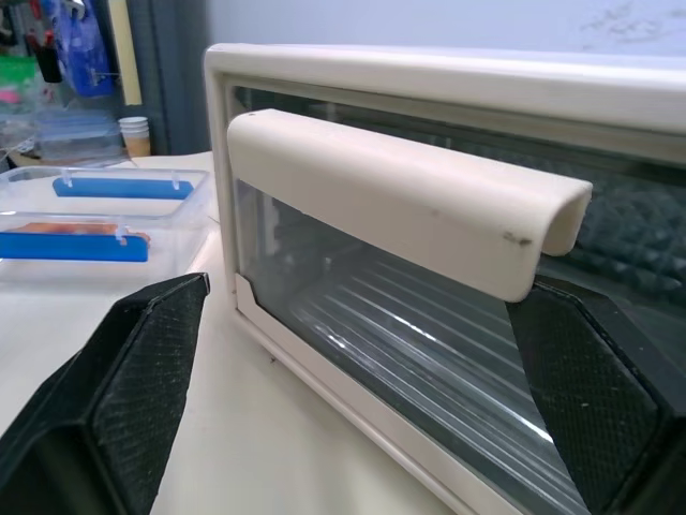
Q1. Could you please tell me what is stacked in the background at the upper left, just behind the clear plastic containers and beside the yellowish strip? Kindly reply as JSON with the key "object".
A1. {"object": "paper cups"}

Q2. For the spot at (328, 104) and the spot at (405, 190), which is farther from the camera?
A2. Of the two, the spot at (328, 104) and the spot at (405, 190), the farther is the spot at (328, 104).

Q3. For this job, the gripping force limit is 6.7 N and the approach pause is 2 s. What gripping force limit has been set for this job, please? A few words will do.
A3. 6.7 N

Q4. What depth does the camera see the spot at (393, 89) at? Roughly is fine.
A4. The distance between the camera and the spot at (393, 89) comes out to 0.15 m.

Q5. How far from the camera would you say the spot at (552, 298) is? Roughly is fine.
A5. The spot at (552, 298) sits 0.08 m from the camera.

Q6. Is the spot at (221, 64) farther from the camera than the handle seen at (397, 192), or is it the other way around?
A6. Between the spot at (221, 64) and the handle seen at (397, 192), the one lying at greater depth is the spot at (221, 64).

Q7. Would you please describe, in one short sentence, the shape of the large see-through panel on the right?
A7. The see-through panel is rectangular.

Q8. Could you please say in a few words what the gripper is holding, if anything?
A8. Nothing; its jaws are open.

